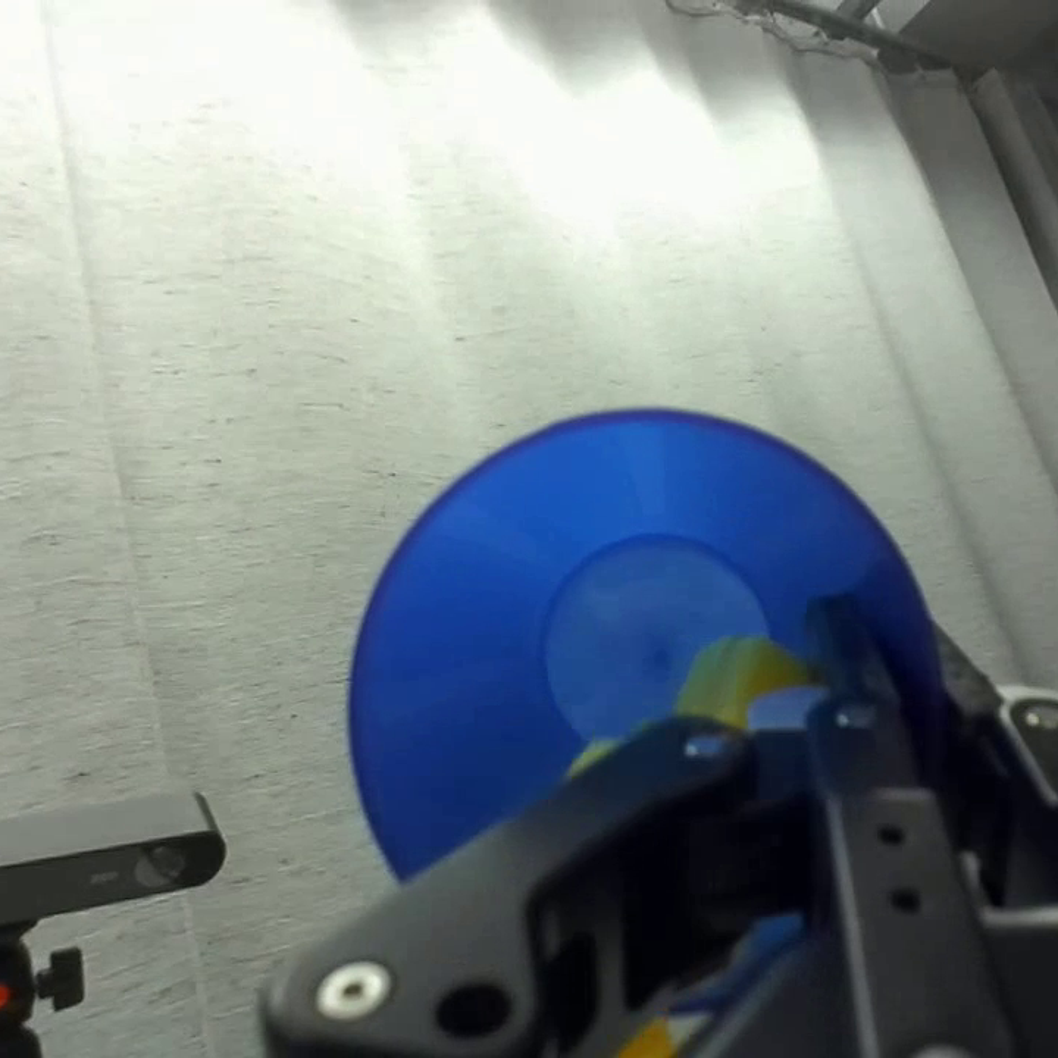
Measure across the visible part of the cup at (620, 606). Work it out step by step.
Physical size ≈ 8.4 cm
Edge pixels: (348, 694), (880, 524)
Size in the image = √((880 − 348)² + (694 − 524)²) = 559 px
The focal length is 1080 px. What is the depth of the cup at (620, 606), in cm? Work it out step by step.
Depth = focal length × physical size ÷ size in the image = 1080 × 8.4 ÷ 559 = 16.2 cm
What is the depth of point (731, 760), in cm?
11.7
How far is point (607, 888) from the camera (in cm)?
10.2
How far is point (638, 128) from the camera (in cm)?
182.4
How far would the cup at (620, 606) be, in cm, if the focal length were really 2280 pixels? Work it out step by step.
Depth = focal length × physical size ÷ size in the image = 2280 × 8.4 ÷ 559 = 34.3 cm
